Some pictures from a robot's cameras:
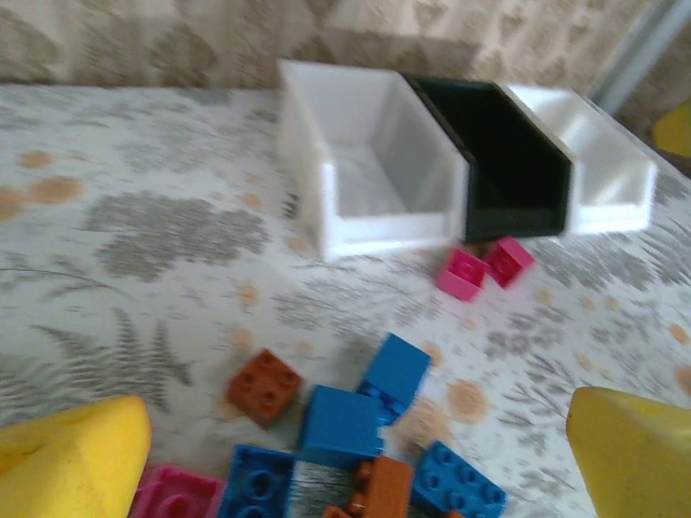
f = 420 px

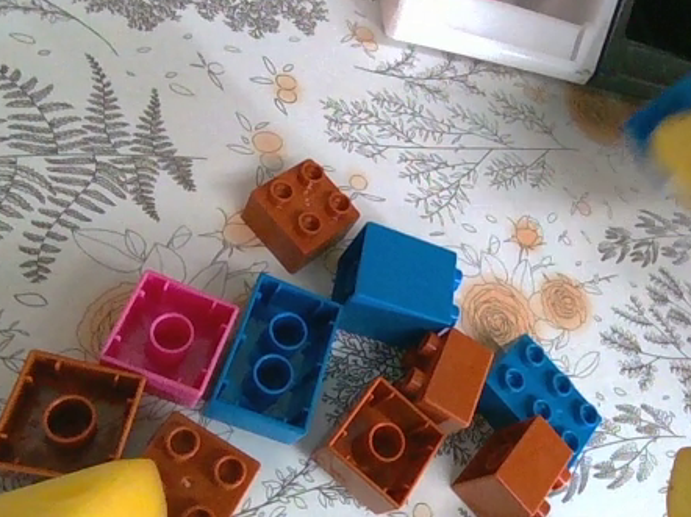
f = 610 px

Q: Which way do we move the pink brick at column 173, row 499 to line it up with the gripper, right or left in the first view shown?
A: right
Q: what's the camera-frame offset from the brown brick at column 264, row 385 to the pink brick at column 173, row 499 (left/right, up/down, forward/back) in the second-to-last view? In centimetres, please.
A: 3.2 left, 3.7 down, 4.8 back
